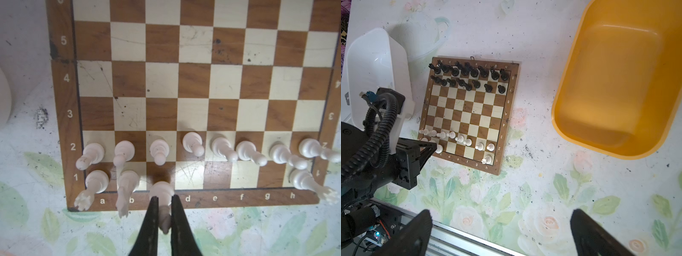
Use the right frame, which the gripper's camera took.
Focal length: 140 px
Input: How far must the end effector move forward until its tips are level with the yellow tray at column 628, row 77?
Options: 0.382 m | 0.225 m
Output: 0.225 m
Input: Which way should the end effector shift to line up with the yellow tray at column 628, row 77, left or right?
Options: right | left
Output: right
